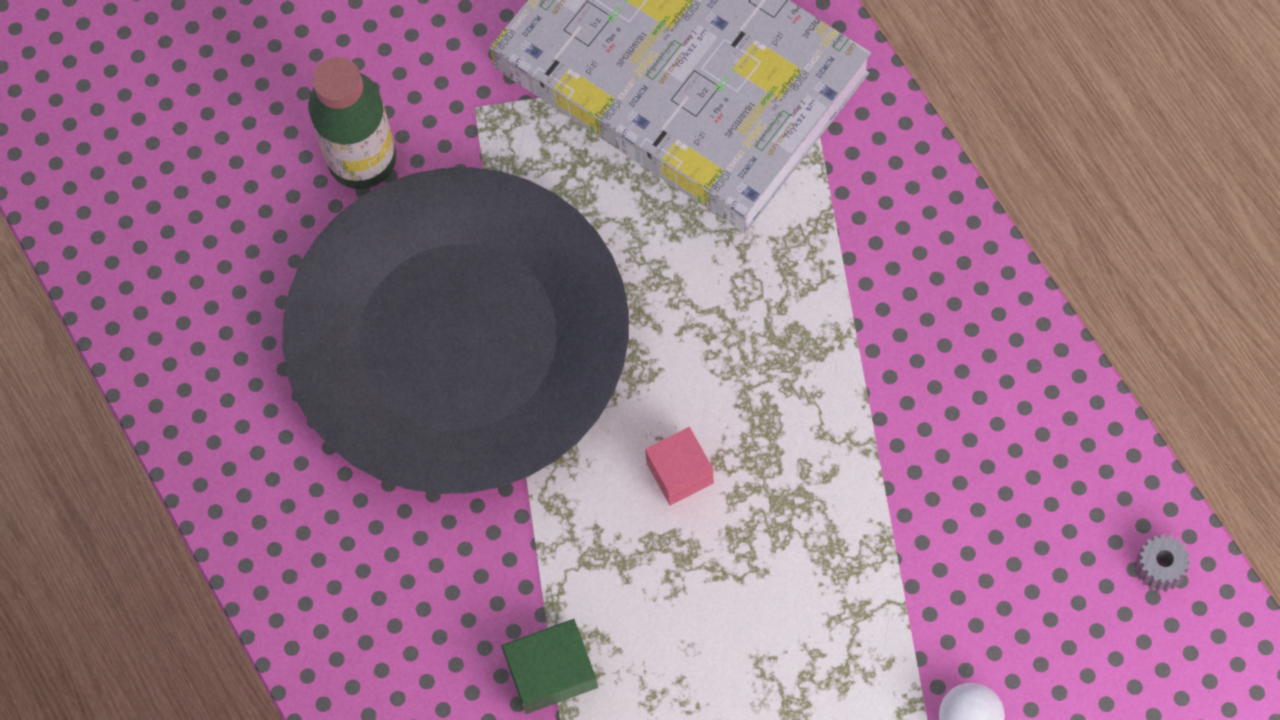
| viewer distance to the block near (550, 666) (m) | 1.7 |
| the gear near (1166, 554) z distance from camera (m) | 1.8 |
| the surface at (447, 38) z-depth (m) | 1.9 |
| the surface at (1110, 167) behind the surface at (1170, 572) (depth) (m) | 0.9 |
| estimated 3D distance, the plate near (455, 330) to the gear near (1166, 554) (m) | 0.5 |
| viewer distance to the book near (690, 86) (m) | 1.9 |
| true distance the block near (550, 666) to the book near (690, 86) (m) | 0.4 |
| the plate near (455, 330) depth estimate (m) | 1.8 |
